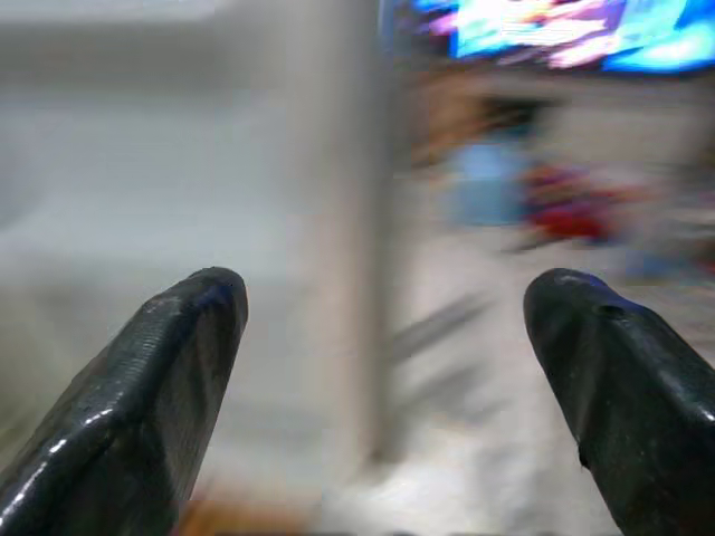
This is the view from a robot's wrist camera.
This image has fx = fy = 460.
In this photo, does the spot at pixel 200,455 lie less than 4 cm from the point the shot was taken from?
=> no
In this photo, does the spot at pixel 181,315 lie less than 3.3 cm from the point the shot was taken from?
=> no
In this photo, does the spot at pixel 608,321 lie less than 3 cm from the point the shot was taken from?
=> no
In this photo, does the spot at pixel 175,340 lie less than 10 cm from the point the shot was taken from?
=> yes
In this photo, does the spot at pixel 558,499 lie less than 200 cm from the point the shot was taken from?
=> yes
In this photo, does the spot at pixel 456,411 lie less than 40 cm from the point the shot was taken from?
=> no
